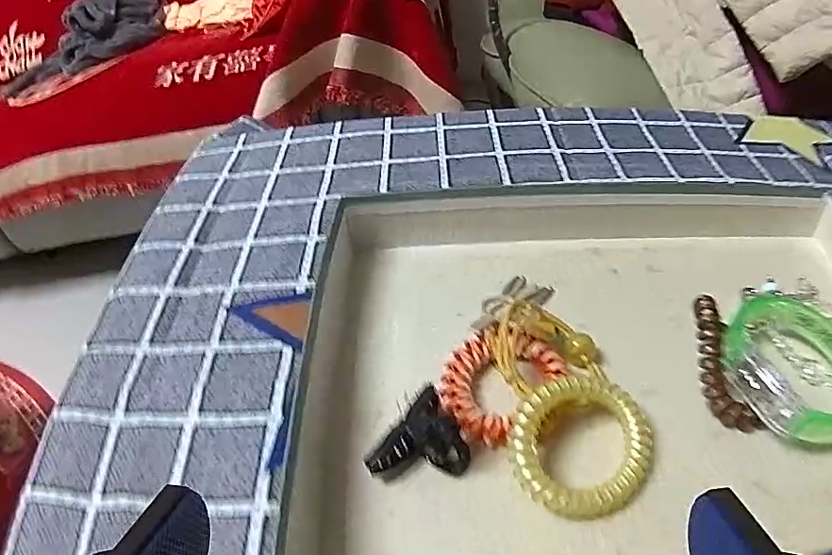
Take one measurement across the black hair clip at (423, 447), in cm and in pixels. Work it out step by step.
Physical span ≈ 3.0 cm
Endpoints: (395, 424), (458, 476)
Span in pixels = √((458 − 395)² + (476 − 424)²) = 82 px
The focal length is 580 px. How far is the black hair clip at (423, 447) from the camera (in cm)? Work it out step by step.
Distance from the camera = focal length × physical span / span in pixels = 580 × 3.0 / 82 = 21.2 cm
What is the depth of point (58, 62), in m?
1.000
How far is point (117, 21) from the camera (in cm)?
102.7
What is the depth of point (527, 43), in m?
0.757
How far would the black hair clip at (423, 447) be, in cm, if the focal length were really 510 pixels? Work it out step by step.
Distance from the camera = focal length × physical span / span in pixels = 510 × 3.0 / 82 = 18.7 cm
